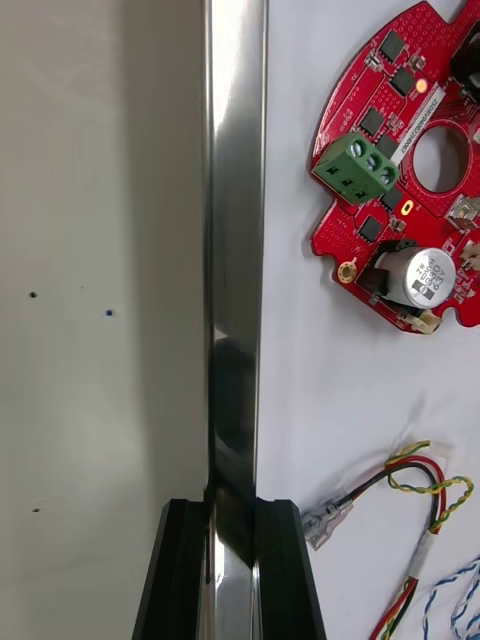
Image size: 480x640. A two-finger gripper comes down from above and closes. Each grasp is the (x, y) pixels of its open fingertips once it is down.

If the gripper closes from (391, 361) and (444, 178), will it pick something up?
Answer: Yes

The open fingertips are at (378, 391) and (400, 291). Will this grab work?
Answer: No

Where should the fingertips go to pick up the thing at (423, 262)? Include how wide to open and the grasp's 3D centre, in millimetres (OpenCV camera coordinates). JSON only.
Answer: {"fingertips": [[399, 331], [423, 210]], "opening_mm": 41, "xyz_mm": [60, -15, 131]}

